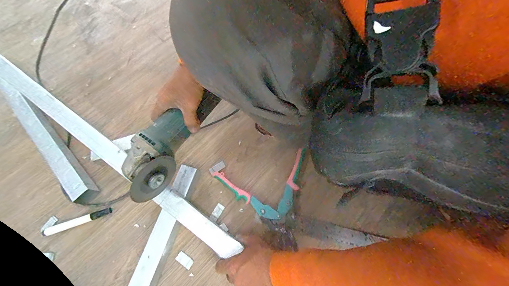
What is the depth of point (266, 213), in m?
0.49
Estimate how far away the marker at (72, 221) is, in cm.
50.3
